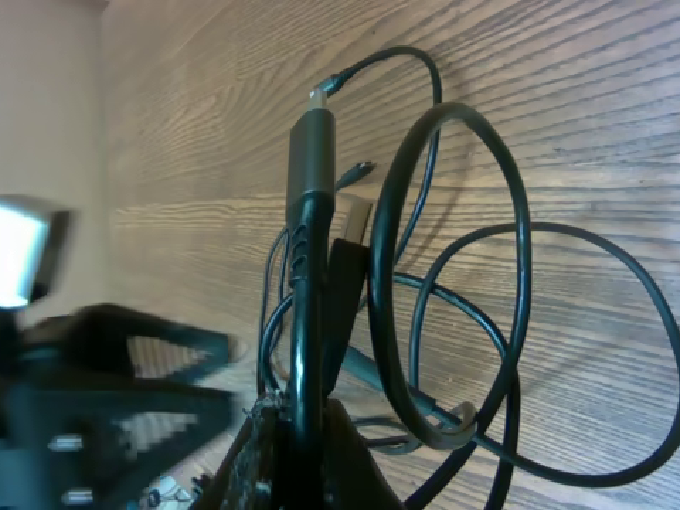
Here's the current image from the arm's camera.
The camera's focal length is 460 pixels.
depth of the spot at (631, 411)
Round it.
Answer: 23 centimetres from the camera.
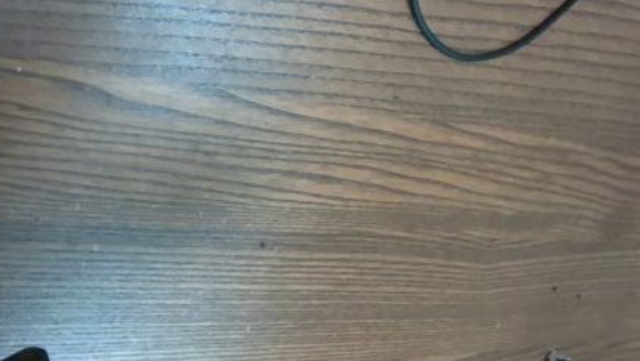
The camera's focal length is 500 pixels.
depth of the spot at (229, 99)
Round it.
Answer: 25 centimetres from the camera.
